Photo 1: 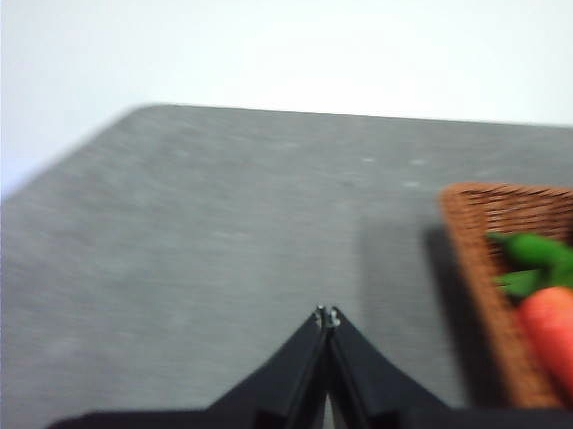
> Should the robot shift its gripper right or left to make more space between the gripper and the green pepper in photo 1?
left
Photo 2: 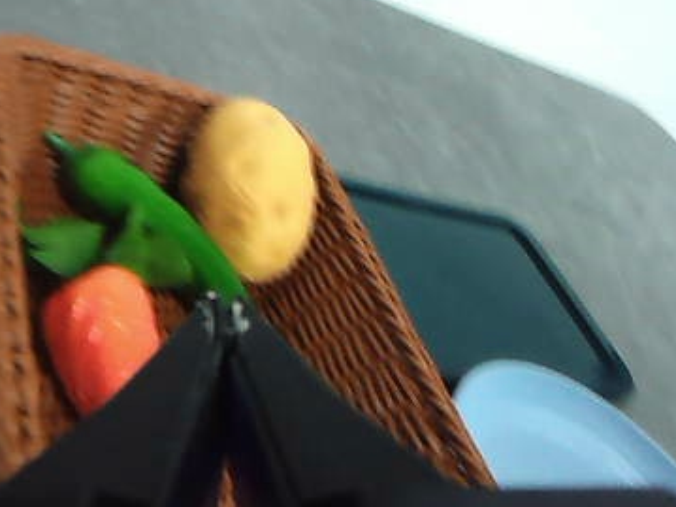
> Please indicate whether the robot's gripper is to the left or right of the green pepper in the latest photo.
right
